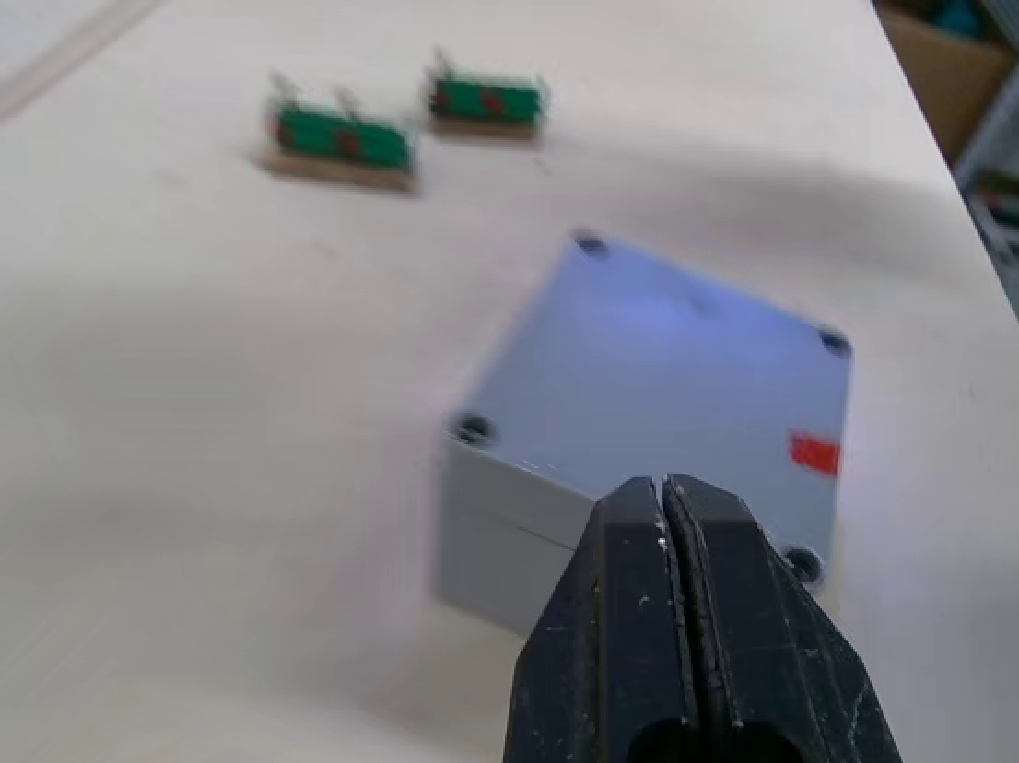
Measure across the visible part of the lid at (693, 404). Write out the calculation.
Actual span ≈ 7.2 cm
Edges: (514, 333), (838, 463)
Span in pixels = √((838 - 514)² + (463 - 333)²) = 349 px
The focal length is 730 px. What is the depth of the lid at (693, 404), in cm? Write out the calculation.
Distance from the camera = focal length × actual span / span in pixels = 730 × 7.2 / 349 = 15.1 cm
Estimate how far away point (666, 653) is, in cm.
6.3
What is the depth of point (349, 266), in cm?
22.8
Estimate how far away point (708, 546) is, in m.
0.07
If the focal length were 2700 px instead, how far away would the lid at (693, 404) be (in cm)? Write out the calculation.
Distance from the camera = focal length × actual span / span in pixels = 2700 × 7.2 / 349 = 55.7 cm
